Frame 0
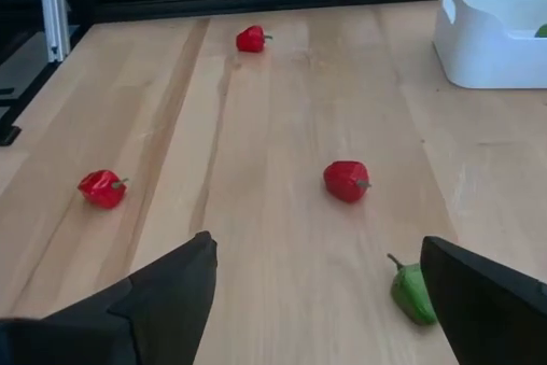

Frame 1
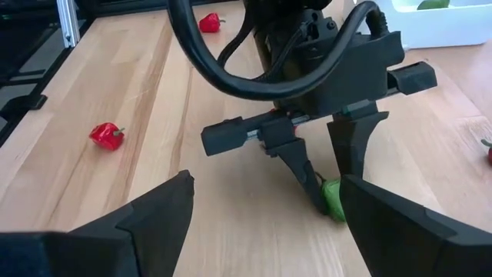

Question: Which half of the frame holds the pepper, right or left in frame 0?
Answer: Left

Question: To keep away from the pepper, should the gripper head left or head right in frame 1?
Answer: Right

